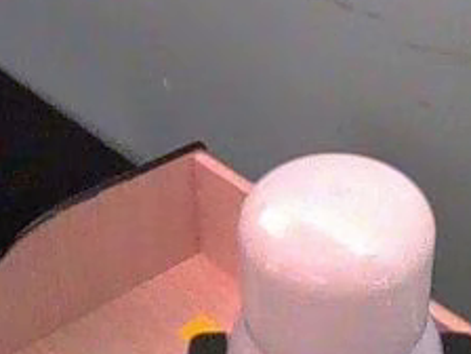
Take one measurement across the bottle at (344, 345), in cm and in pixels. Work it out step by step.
Real size ≈ 3.8 cm
Edges: (227, 350), (441, 341)
Size in pixels = √((441 - 227)² + (350 - 341)²) = 214 px
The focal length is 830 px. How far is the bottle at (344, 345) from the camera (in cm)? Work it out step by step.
Depth = focal length · real size / size in pixels = 830 · 3.8 / 214 = 14.7 cm
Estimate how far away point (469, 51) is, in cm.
34.7
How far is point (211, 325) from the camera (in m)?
0.343
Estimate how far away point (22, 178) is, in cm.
58.6
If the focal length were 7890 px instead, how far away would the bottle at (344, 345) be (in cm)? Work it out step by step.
Depth = focal length · real size / size in pixels = 7890 · 3.8 / 214 = 140.1 cm
